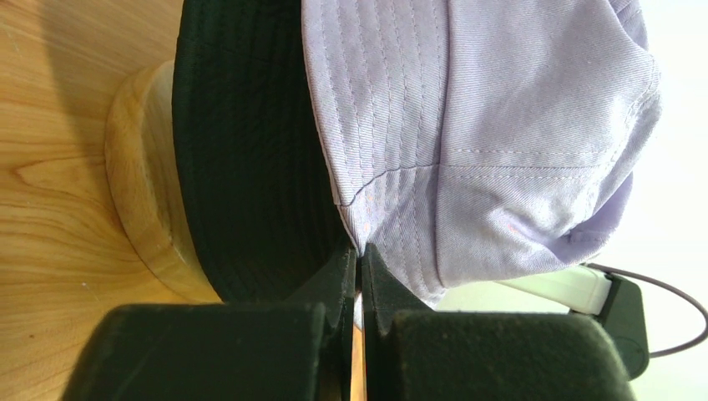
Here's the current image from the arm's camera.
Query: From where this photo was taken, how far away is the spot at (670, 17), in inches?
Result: That's 27.9 in.
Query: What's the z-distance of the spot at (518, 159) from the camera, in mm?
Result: It's roughly 131 mm from the lens.
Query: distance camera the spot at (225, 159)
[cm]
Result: It's about 13.9 cm away.
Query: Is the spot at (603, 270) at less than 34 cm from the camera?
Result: no
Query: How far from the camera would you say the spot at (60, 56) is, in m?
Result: That's 0.155 m.
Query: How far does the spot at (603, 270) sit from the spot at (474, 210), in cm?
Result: 43.3 cm or so.
